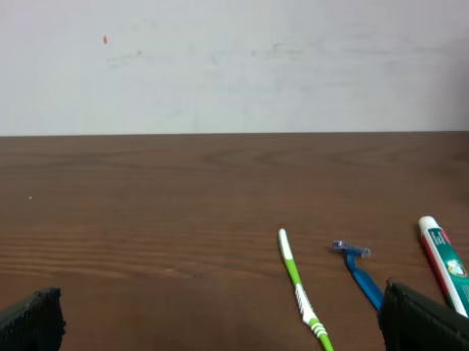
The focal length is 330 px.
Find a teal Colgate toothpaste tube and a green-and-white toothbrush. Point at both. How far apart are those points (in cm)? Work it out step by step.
Teal Colgate toothpaste tube: at (468, 303), depth ≈ 26.9 cm
Green-and-white toothbrush: at (308, 315), depth ≈ 27.1 cm
Difference across the image ≈ 13.1 cm
Depth difference = 27.1 - 26.9 = 0.2 cm
Distance = √(difference across the image² + depth difference²) = √(13.1² + 0.2²) = 13.1 cm
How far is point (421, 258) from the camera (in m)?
0.333
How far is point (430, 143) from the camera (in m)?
0.563
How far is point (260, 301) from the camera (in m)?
0.295
